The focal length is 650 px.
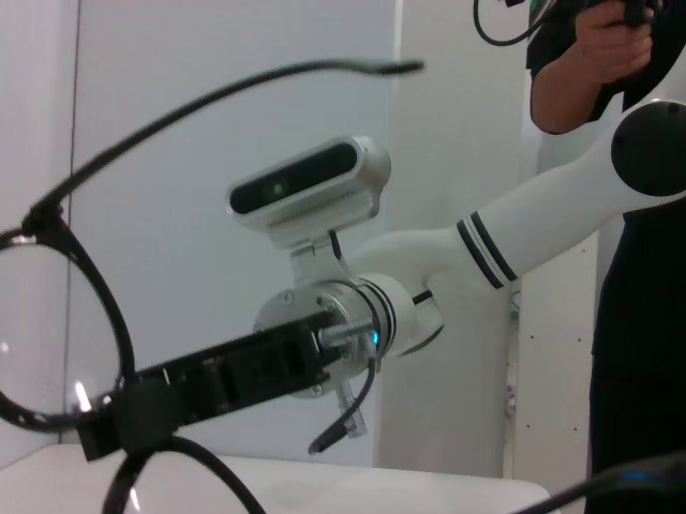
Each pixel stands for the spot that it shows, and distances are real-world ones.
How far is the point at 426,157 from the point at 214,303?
0.836 metres

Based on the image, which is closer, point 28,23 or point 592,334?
point 28,23

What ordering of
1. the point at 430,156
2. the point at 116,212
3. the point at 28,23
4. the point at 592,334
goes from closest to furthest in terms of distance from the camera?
the point at 28,23
the point at 116,212
the point at 430,156
the point at 592,334

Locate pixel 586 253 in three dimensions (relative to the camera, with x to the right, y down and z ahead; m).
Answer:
(0.686, -0.018, 1.797)

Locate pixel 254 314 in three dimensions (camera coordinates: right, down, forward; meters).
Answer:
(-0.097, 0.066, 0.783)

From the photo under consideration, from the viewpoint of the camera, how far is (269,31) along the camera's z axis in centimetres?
75.9

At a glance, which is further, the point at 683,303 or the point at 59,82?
the point at 683,303

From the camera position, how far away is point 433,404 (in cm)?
138.4

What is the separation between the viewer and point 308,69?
0.759m

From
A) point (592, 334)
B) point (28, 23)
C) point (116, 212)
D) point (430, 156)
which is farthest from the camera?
point (592, 334)

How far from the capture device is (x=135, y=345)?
0.797 meters

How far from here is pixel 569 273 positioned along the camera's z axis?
1798 millimetres

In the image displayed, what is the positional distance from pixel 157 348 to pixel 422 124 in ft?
2.956

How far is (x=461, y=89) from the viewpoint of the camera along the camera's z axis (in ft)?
5.082

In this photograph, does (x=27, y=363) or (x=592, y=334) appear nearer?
(x=27, y=363)

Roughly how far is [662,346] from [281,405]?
518mm

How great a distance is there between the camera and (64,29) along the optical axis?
0.745 m

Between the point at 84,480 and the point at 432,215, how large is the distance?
101.7 centimetres

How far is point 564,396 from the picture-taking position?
1.820 meters

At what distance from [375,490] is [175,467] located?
229mm

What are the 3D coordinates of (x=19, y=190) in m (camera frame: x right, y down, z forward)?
(-0.324, -0.072, 0.677)

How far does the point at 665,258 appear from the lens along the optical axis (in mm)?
870

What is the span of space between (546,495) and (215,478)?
36.0 centimetres
